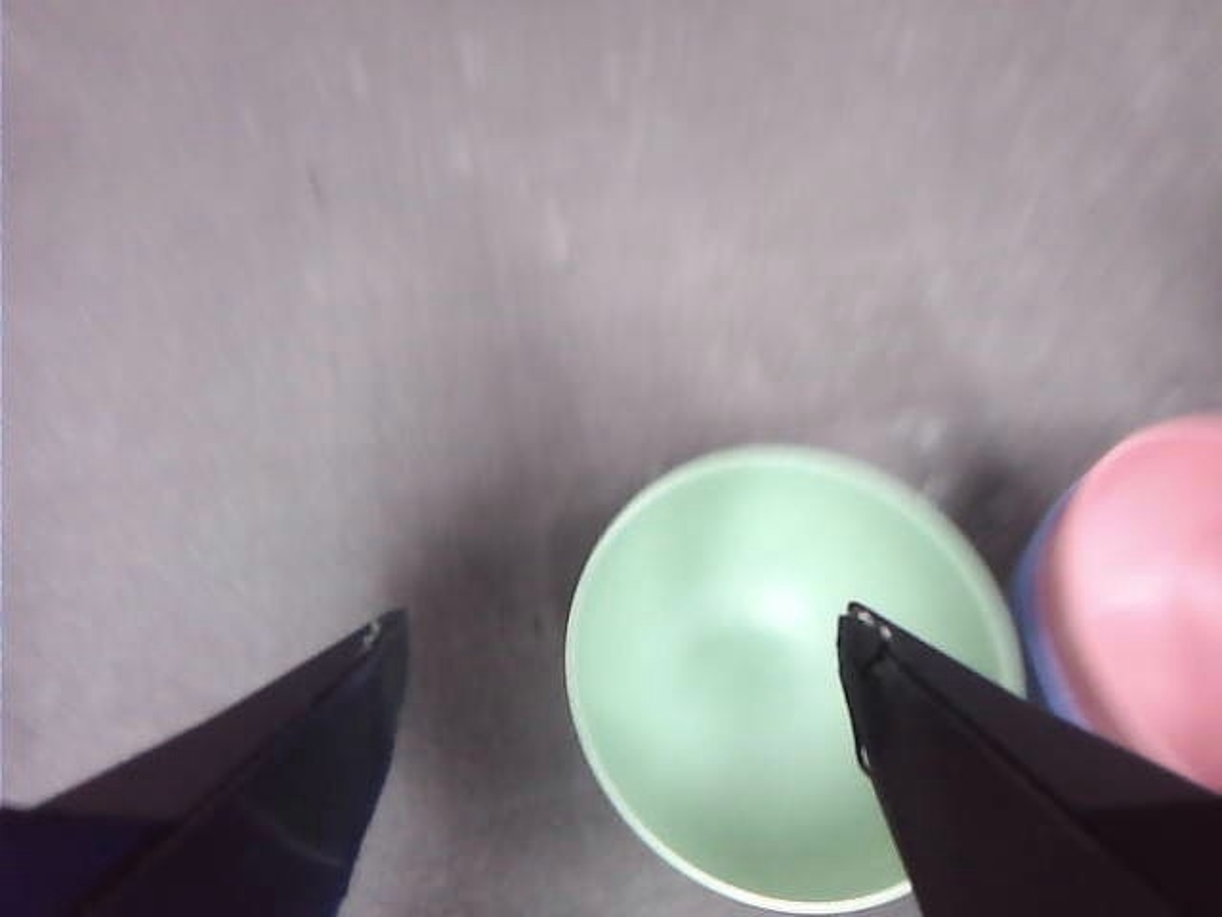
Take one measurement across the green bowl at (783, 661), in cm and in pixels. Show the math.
Physical size ≈ 15.5 cm
Edge pixels: (667, 861), (893, 480)
Size in the image = sqrt((893 - 667)^2 + (861 - 480)^2) = 443 px
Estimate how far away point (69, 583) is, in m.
0.36
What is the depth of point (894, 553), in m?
0.33
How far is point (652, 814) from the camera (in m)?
0.27
